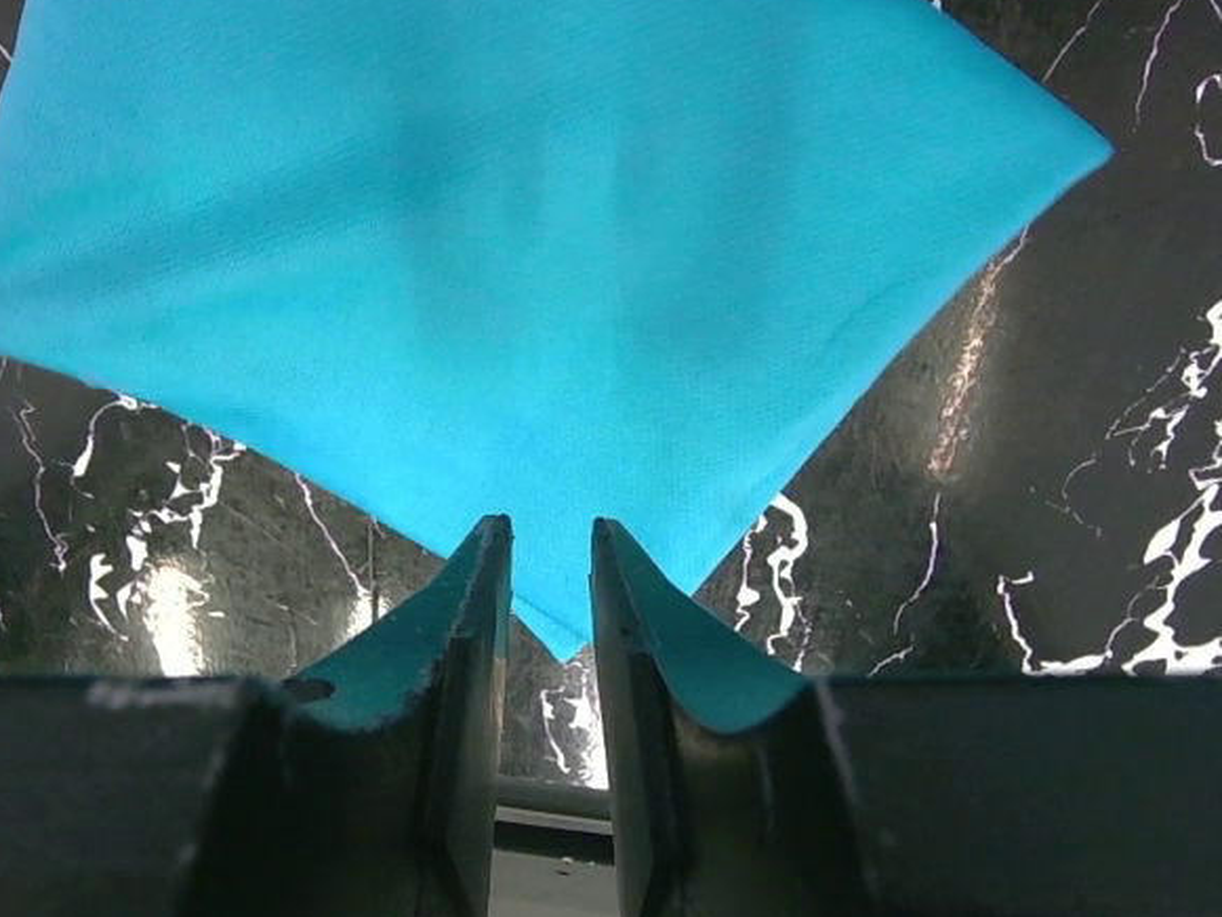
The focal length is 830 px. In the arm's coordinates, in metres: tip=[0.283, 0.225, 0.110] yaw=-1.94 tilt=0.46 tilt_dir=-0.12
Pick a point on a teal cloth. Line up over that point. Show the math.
Teal cloth: at (541, 221)
Going straight down, the gripper lands at: (580, 408)
Error right in the image ~ -0.009 m
Error up in the image ~ 0.046 m
Image right, in the arm's axes = (cos(yaw), sin(yaw)) = (cos(-1.94), sin(-1.94)) = (-0.361, -0.933)
Image up, in the arm's axes = (-sin(yaw), cos(yaw)) = (0.933, -0.361)
Move = error right * image right + error up * image up = -0.009 * (-0.361, -0.933) + 0.046 * (0.933, -0.361) = (0.046, -0.008) m
New position = tip + move = (0.283, 0.225) + (0.046, -0.008) = (0.329, 0.217) m
Length of the move = sqrt(0.046**2 + (-0.008)**2) = 0.047 m
Lined up to begin with (within 0.02 m)? 0.047 >= 0.02, so no
